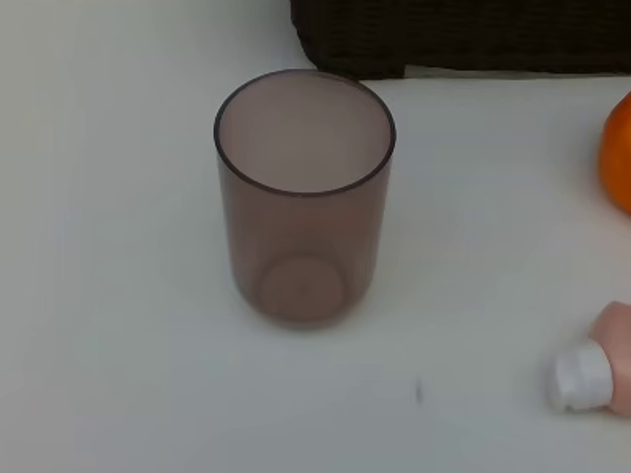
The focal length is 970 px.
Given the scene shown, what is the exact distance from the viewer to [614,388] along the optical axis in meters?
0.396

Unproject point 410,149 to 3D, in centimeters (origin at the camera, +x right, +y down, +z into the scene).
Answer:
(5.0, -4.5, 51.3)

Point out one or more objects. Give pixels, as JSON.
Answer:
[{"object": "cup", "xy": [302, 193]}]

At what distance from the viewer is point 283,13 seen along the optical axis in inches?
22.73

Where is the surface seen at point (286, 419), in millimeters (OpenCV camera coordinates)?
(-12, 78, 413)

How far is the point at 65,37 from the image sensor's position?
563 millimetres

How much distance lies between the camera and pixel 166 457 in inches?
15.82

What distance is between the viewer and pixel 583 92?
54.0 centimetres

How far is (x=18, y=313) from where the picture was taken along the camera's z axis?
1.465ft

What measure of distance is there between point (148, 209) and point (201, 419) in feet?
0.398

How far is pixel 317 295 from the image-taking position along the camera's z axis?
41.4cm

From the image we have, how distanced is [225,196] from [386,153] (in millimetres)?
68

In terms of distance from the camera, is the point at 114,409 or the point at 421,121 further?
the point at 421,121

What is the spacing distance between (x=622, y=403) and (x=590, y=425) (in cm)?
2.0

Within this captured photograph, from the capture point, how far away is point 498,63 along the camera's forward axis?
53.7 centimetres

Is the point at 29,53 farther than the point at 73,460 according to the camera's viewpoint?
Yes

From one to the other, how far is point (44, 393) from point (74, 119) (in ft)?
0.543
